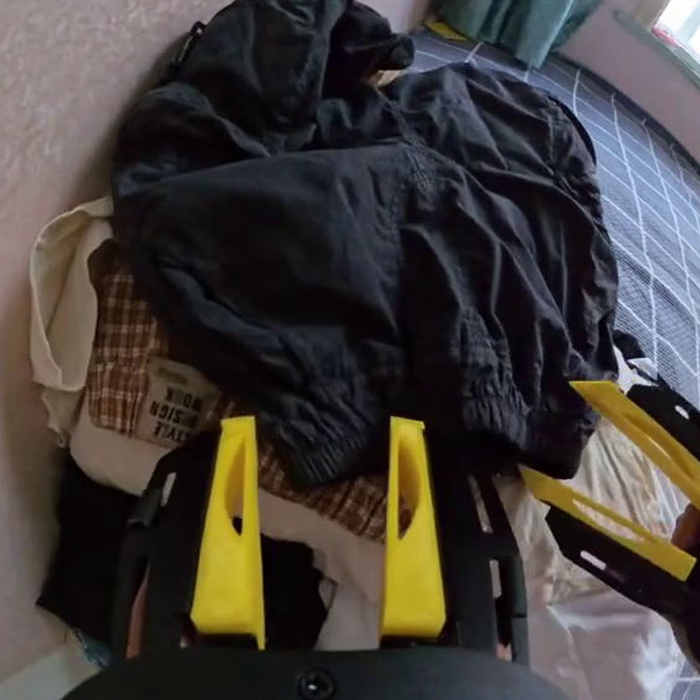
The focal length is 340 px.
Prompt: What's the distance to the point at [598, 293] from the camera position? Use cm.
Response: I'd estimate 27.1 centimeters.

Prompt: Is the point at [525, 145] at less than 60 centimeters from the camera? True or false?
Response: True

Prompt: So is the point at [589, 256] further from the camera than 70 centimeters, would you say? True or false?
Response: False

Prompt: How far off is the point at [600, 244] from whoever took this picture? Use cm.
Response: Looks like 27.5 centimeters.

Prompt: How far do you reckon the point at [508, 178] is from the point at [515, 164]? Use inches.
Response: They're about 1.2 inches apart.

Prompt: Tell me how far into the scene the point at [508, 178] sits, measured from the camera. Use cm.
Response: It's 27.5 centimeters away.

